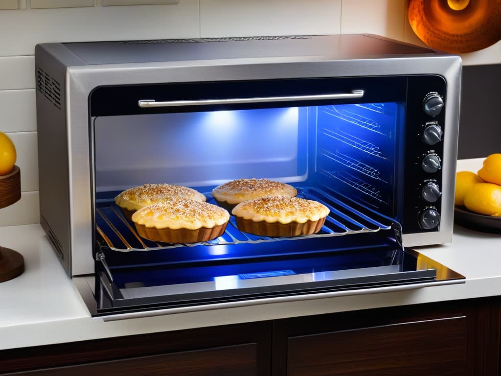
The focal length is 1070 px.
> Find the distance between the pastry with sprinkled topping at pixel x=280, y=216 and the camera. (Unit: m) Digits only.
1.352
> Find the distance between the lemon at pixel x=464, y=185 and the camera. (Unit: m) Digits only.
1.544
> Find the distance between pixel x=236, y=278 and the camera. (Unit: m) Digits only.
1.276
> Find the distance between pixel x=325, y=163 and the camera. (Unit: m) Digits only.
1.539
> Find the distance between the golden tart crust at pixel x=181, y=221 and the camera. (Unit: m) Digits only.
1.320
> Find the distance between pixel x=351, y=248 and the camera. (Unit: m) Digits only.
1.380
